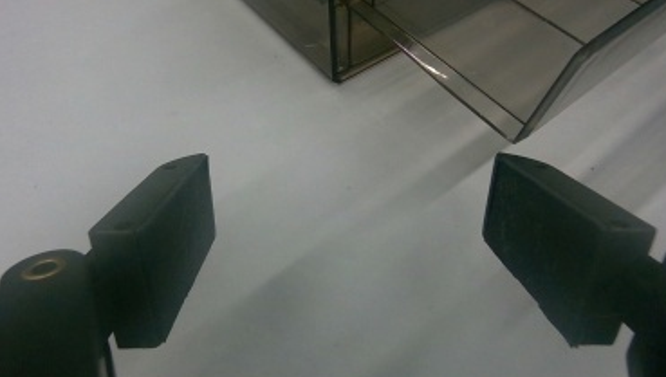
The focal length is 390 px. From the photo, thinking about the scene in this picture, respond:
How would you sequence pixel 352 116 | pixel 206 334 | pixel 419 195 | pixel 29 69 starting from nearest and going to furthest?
pixel 206 334
pixel 419 195
pixel 352 116
pixel 29 69

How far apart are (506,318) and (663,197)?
7.2 cm

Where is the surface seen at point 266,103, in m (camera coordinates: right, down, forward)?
(-0.028, -0.035, 0.161)

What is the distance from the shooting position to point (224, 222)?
13.1 cm

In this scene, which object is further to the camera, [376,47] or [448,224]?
[376,47]

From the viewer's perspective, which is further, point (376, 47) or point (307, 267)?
point (376, 47)

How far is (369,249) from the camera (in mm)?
124

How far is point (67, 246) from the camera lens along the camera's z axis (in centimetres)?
12.3

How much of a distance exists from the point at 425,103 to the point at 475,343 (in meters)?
0.092

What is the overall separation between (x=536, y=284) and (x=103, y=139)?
15.6 cm

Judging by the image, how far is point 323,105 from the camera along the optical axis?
0.522 ft

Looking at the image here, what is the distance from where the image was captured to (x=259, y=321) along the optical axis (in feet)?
0.368

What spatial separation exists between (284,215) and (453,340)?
0.064 m

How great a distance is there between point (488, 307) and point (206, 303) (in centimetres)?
8.2

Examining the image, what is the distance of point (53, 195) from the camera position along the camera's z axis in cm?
13.8

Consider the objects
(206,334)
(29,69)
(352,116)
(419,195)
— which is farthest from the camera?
(29,69)

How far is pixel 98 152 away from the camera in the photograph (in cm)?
14.9

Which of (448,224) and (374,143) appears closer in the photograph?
(448,224)

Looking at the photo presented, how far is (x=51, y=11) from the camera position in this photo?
20.5 centimetres

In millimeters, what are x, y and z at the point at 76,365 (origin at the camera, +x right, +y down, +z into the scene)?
(-32, 22, 48)

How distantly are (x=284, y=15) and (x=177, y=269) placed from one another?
0.128m

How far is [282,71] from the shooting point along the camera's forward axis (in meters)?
0.172

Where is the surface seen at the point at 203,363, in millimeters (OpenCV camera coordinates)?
(-36, 48, 106)
